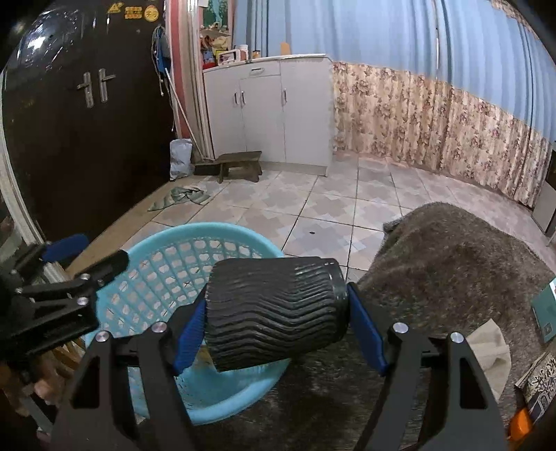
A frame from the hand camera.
Operator: what is distance of the spot at pixel (223,300) to the camera
Roughly is fine.
Robot: 95 mm
Operator: Point to the basket.
Robot: (160,249)
